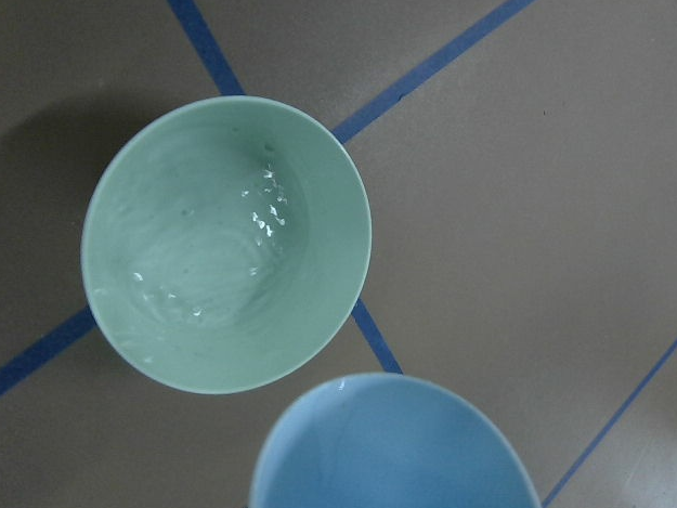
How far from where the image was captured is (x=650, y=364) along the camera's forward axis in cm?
48.5

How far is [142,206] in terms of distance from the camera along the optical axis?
0.682 feet

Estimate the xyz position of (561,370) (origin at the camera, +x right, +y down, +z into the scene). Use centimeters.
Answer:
(18.1, 9.5, 40.7)

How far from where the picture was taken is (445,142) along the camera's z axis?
0.957 ft

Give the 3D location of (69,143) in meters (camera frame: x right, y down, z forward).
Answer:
(-0.105, -0.043, 0.195)

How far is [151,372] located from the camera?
0.18m

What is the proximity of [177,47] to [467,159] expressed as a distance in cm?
17.7

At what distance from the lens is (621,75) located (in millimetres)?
361

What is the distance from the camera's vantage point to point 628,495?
525 mm

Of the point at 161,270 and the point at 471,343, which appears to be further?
the point at 471,343

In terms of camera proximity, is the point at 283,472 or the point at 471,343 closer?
the point at 283,472

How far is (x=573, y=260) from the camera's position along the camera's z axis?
38.2cm

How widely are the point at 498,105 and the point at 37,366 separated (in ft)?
0.92

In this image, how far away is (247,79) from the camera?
22.5 cm

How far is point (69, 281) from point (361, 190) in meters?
0.13

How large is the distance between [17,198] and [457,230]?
23.1 cm

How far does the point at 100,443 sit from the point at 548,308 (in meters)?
0.31

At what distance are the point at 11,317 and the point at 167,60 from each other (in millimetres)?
122

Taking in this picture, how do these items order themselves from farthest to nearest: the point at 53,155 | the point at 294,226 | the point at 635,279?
1. the point at 635,279
2. the point at 294,226
3. the point at 53,155

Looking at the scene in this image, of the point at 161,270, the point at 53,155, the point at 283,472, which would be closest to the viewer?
the point at 283,472

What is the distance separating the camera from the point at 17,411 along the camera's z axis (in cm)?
20.6

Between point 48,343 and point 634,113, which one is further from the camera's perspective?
point 634,113

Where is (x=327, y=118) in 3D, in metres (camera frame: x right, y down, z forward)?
(-0.005, -0.068, 0.250)
